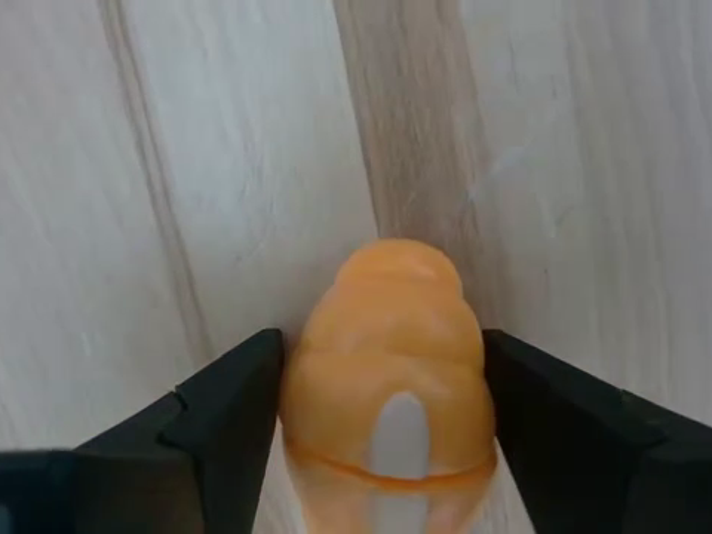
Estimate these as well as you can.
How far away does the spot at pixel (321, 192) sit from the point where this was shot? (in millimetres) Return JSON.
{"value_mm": 104}
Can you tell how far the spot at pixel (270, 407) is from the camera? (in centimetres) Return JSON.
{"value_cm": 9.3}
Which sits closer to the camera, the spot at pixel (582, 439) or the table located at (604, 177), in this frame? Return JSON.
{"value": "spot at pixel (582, 439)"}
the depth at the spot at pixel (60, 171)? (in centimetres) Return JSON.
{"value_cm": 10.0}
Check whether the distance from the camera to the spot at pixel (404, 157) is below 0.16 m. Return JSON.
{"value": true}
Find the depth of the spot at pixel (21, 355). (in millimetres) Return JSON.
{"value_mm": 107}
